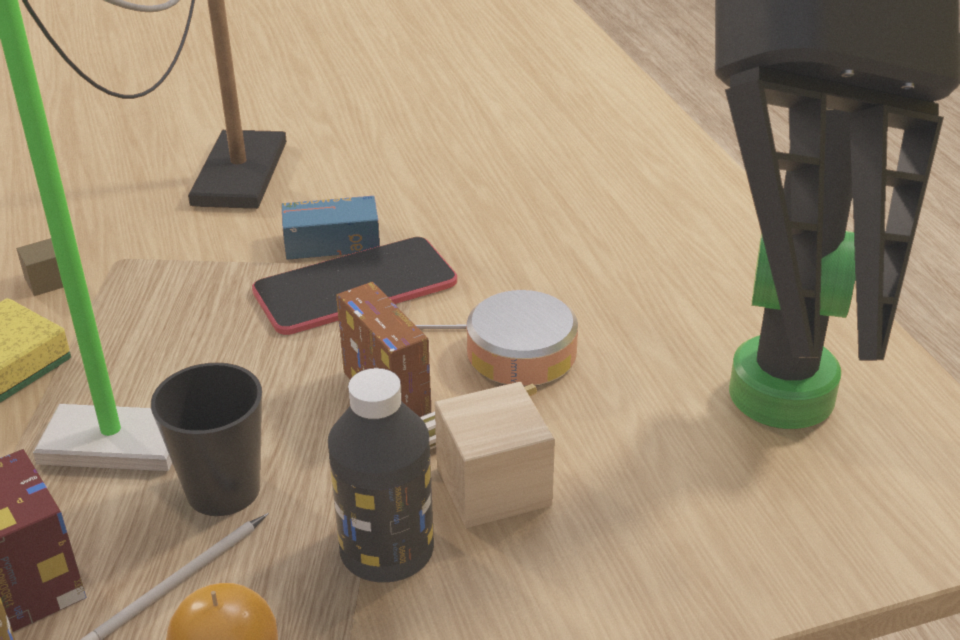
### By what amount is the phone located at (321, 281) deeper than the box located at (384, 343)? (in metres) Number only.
0.176

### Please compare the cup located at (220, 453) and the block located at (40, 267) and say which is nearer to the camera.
cup

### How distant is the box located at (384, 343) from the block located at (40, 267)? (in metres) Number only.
0.345

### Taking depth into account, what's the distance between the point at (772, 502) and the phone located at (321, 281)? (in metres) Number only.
0.413

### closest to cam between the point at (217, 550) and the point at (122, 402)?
point at (217, 550)

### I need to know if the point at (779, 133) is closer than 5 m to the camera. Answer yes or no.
Yes

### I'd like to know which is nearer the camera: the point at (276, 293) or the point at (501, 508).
point at (501, 508)

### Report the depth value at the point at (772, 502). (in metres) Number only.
0.836

